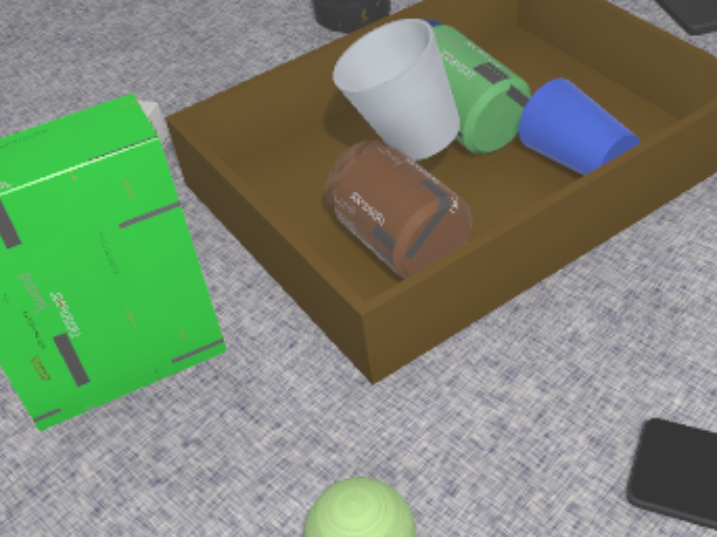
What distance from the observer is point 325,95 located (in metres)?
0.91

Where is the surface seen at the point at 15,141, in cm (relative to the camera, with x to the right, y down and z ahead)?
(-21.2, -7.9, 60.4)

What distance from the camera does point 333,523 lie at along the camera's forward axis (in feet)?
1.80

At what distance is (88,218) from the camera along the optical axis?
605 millimetres

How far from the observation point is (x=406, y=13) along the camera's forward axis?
0.91 m

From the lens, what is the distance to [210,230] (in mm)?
834

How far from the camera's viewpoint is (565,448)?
0.64m

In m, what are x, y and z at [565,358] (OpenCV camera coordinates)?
(0.150, 0.065, 0.692)

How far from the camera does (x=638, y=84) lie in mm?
893

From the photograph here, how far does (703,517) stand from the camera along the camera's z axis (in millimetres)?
583

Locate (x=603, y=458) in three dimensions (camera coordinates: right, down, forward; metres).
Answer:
(0.162, 0.125, 0.630)

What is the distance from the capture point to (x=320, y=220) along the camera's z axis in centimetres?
82.4
